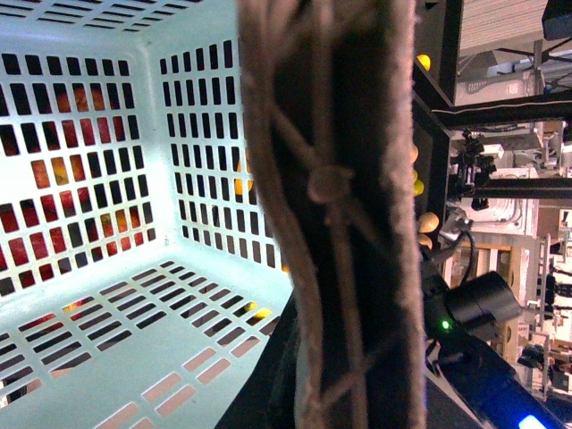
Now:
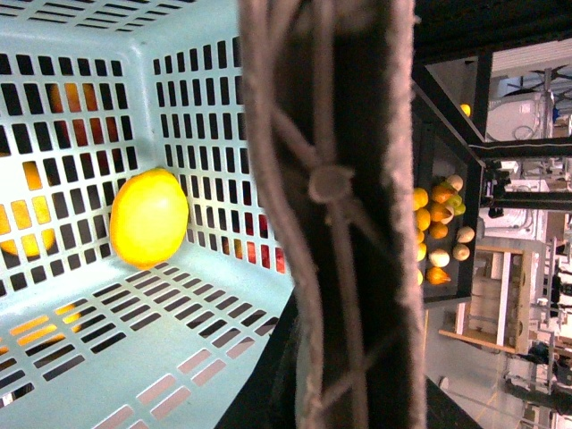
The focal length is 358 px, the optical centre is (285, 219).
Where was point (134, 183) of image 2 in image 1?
moved
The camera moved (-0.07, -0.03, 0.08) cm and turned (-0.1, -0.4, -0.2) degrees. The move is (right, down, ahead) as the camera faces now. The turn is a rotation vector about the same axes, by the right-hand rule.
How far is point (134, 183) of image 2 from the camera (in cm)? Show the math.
Match in image 1: it moved, so can't triangulate
Estimated depth ≈ 29.3 cm
